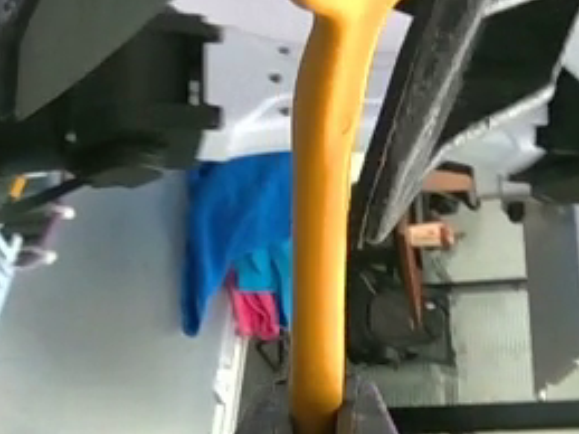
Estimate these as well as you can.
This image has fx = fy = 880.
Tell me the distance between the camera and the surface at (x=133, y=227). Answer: 750 millimeters
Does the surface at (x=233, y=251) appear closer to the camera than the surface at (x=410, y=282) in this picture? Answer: Yes
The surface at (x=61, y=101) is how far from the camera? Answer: 488 millimeters
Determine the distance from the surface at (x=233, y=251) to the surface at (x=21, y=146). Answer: 408 millimeters
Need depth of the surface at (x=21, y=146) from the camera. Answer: 499 millimeters
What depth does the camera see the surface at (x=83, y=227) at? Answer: 658 millimeters
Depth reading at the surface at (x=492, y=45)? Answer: 167 millimeters
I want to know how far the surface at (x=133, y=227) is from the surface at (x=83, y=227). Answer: 94 millimeters
